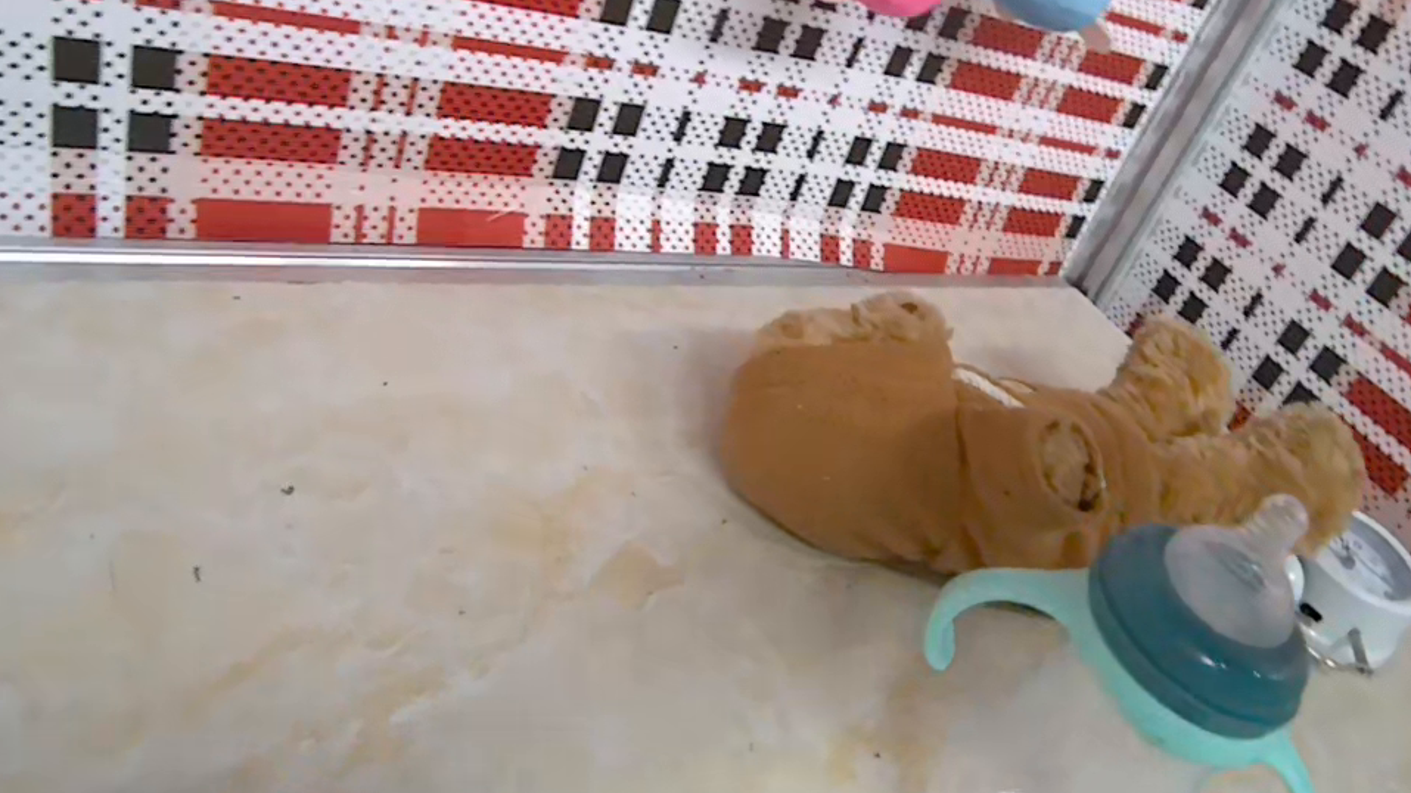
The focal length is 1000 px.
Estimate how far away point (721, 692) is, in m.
0.393
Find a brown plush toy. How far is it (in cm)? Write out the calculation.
Location: (939, 467)
Endpoints: (728, 414), (1362, 475)
Size in pixels = sqrt((1362 - 728)^2 + (475 - 414)^2) = 637 px
Physical size ≈ 30.3 cm
Depth = focal length * physical size / size in pixels = 1000 * 30.3 / 637 = 47.6 cm
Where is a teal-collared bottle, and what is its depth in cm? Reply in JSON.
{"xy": [1205, 712], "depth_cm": 28.4}
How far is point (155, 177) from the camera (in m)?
0.508
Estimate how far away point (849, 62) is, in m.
0.685
